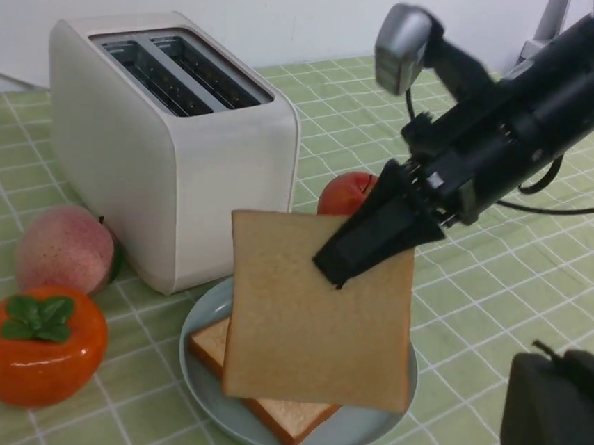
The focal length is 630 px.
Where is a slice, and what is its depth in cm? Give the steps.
Pixel: (318, 337)
Edge pixels: (314, 402), (325, 215)
Size in pixels = sqrt((325 - 314)^2 + (402 - 215)^2) = 187 px
True size ≈ 12.0 cm
Depth = focal length * true size / size in pixels = 630 * 12.0 / 187 = 40.4 cm
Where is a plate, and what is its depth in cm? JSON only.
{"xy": [355, 427], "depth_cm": 45.6}
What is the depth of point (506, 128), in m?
0.35
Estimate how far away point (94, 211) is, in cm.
54.6
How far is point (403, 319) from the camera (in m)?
0.39
